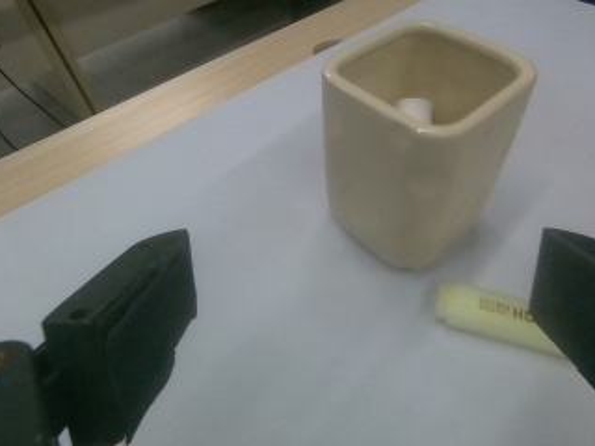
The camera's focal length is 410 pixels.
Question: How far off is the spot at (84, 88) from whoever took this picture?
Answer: 137.0 cm

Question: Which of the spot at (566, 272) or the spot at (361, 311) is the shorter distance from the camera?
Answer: The spot at (566, 272)

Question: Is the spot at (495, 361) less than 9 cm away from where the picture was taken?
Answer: No

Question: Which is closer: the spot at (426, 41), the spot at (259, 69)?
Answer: The spot at (426, 41)

